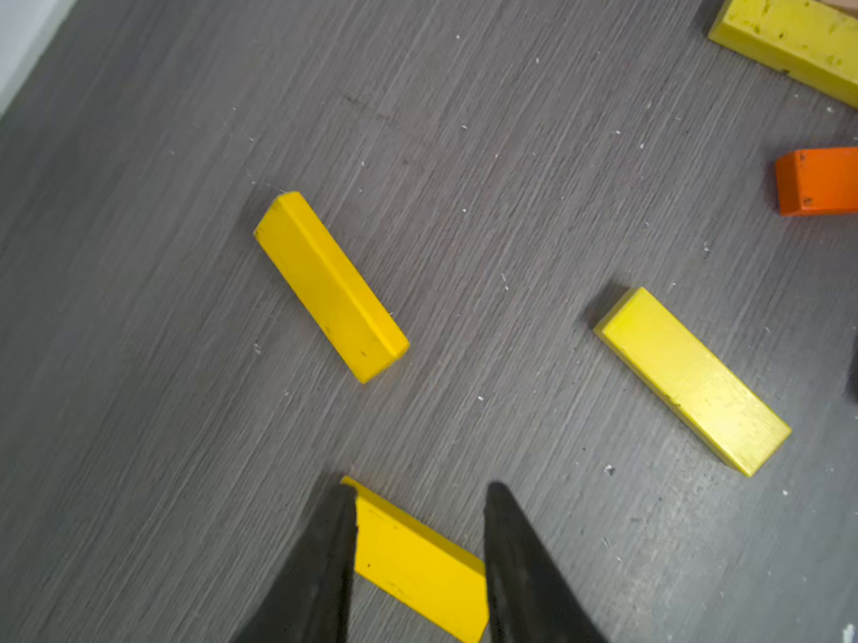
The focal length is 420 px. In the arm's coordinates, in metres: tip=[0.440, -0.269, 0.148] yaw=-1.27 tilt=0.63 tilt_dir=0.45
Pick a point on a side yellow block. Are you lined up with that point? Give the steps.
Side yellow block: at (797, 35)
Where the gripper would land if lowered straight down: (437, 414)
Offset right in the picture ≈ 0.183 m
Offset up in the picture ≈ 0.176 m
Picture right, in the arm's axes = (cos(yaw), sin(yaw)) = (cos(-1.27), sin(-1.27)) = (0.296, -0.955)
Picture up, in the arm's axes = (-sin(yaw), cos(yaw)) = (0.955, 0.296)
Move = offset right * picture right + offset up * picture up = 0.183 * (0.296, -0.955) + 0.176 * (0.955, 0.296) = (0.222, -0.123) m
New position = tip + move = (0.440, -0.269) + (0.222, -0.123) = (0.662, -0.392) m
Distance to move = sqrt(0.222^2 + (-0.123)^2) = 0.254 m
Lined up (within 0.02 m)? 0.254 >= 0.02, so no
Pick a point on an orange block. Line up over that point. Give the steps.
Orange block: at (838, 189)
Where the gripper would land if lowered straight down: (437, 414)
Offset right in the picture ≈ 0.194 m
Offset up in the picture ≈ 0.101 m
Picture right, in the arm's axes = (cos(yaw), sin(yaw)) = (cos(-1.27), sin(-1.27)) = (0.296, -0.955)
Picture up, in the arm's axes = (-sin(yaw), cos(yaw)) = (0.955, 0.296)
Move = offset right * picture right + offset up * picture up = 0.194 * (0.296, -0.955) + 0.101 * (0.955, 0.296) = (0.154, -0.155) m
New position = tip + move = (0.440, -0.269) + (0.154, -0.155) = (0.594, -0.424) m
Distance to move = sqrt(0.154^2 + (-0.155)^2) = 0.218 m
Lined up before moving (within 0.02 m)? 0.218 >= 0.02, so no
